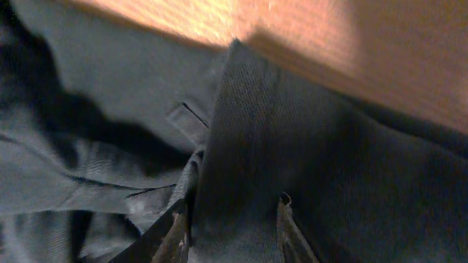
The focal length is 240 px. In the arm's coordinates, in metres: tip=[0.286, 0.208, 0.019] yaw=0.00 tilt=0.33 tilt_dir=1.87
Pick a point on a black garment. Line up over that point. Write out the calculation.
Black garment: pixel (121, 98)
Spot straight below the gripper: (232, 212)
Error right in the image ≈ -0.053 m
Error up in the image ≈ 0.048 m
Image right, in the arm's axes = (cos(yaw), sin(yaw)) = (cos(0.00), sin(0.00)) = (1.000, 0.000)
Image up, in the arm's axes = (-sin(yaw), cos(yaw)) = (0.000, 1.000)
Move = error right * image right + error up * image up = -0.053 * (1.000, 0.000) + 0.048 * (0.000, 1.000) = (-0.053, 0.048) m
New position = tip + move = (0.286, 0.208) + (-0.053, 0.048) = (0.233, 0.256) m
Distance to move = sqrt((-0.053)^2 + 0.048^2) = 0.072 m
Lined up before moving (within 0.02 m)? 0.072 >= 0.02, so no
